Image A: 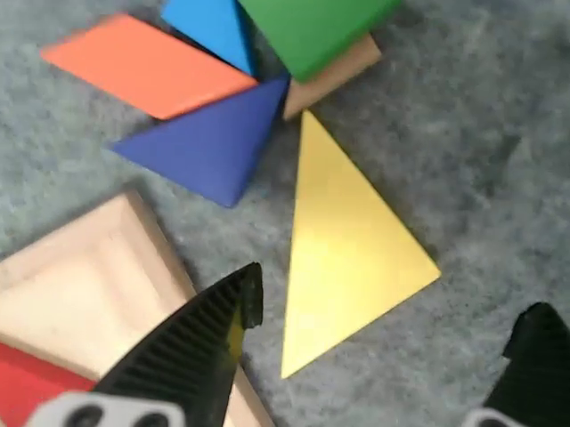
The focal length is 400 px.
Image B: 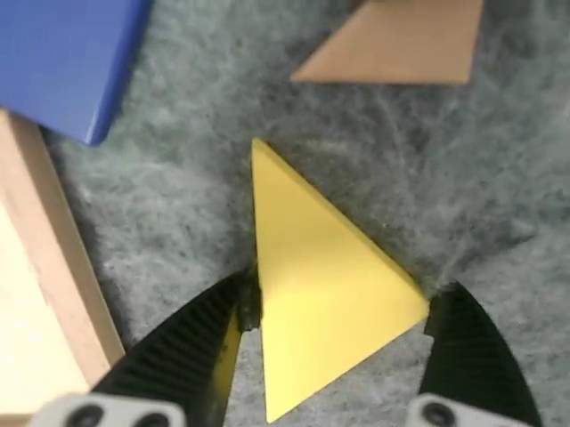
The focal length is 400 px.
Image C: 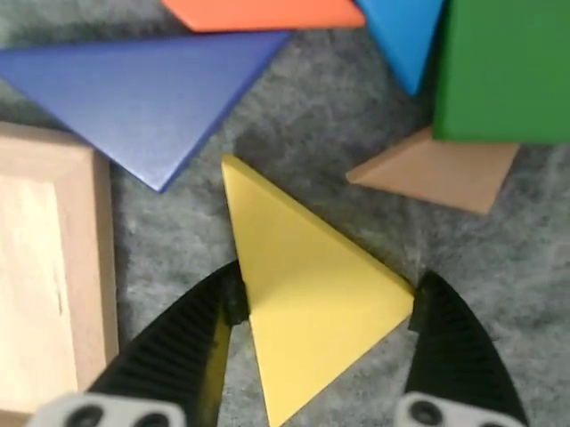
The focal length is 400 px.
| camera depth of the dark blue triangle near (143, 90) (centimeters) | 9 |
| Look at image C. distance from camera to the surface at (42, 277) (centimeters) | 12 |
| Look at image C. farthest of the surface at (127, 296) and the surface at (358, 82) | surface at (127, 296) |
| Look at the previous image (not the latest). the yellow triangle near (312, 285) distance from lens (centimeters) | 11 |
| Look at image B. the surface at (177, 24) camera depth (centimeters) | 8 |
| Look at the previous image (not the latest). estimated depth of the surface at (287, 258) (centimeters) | 11 |
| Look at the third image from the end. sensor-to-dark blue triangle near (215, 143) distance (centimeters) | 13 |
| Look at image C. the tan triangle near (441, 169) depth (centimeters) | 9 |
